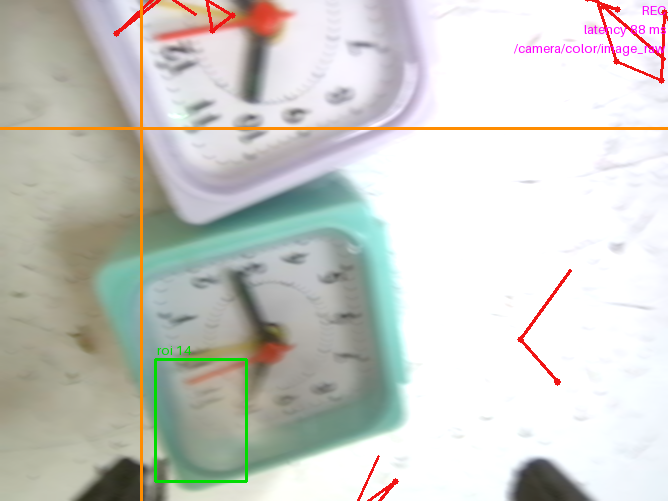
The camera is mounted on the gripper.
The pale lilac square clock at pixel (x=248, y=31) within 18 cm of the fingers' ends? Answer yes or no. Yes
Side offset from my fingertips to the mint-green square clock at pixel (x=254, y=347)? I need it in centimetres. Left by 1.9 cm
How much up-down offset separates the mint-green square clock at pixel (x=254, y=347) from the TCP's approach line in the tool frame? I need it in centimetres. Up by 2.2 cm
